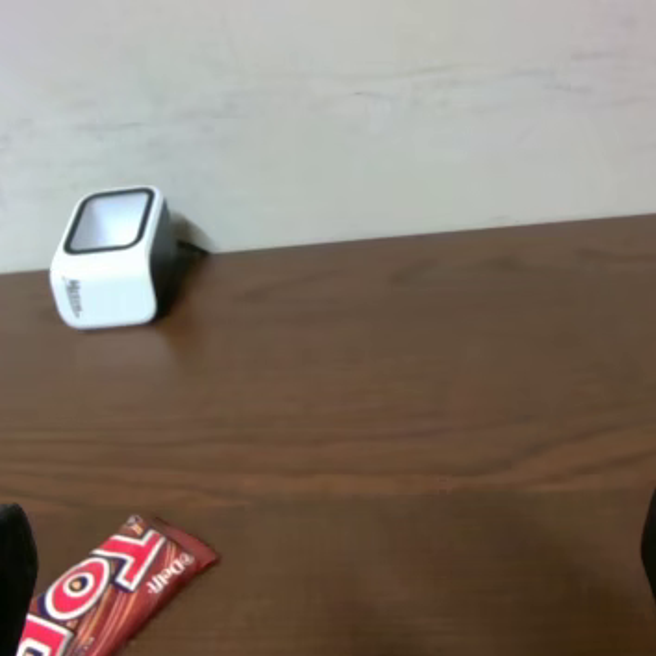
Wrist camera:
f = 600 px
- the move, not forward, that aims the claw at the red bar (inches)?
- left: 3.9 inches; down: 5.6 inches
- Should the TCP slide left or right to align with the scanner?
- left
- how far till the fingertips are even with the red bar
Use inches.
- approximately 4.6 inches
